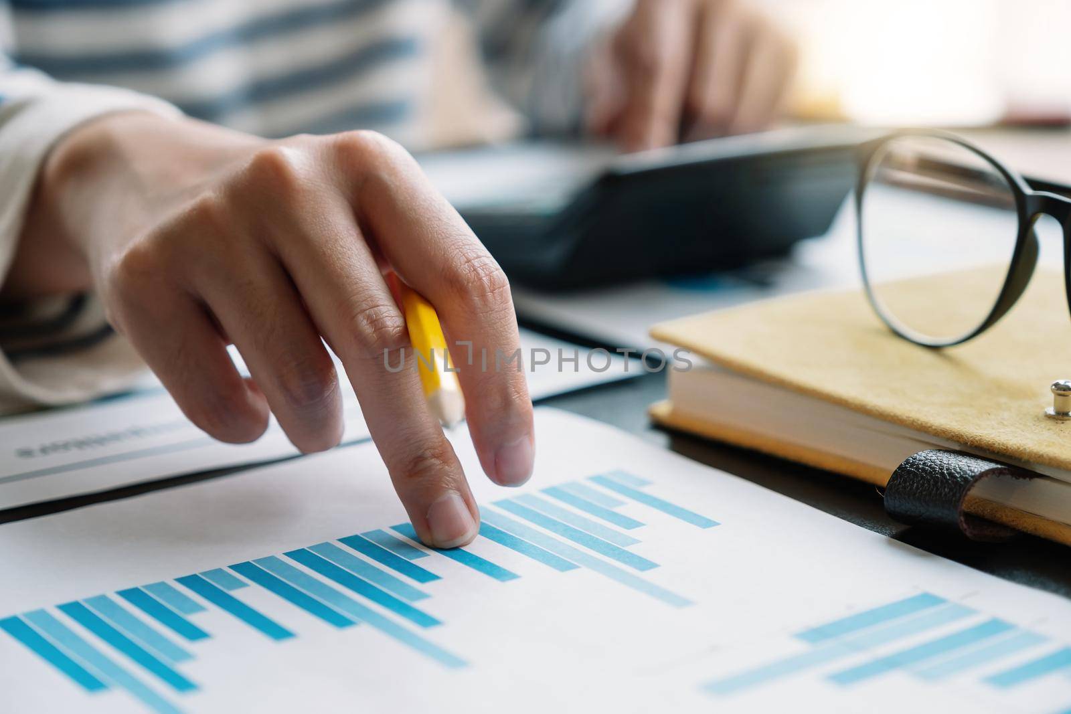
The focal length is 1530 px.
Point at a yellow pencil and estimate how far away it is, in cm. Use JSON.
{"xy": [430, 353], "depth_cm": 32.4}
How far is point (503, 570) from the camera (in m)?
0.30
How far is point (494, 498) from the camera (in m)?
0.34
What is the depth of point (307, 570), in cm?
30.8
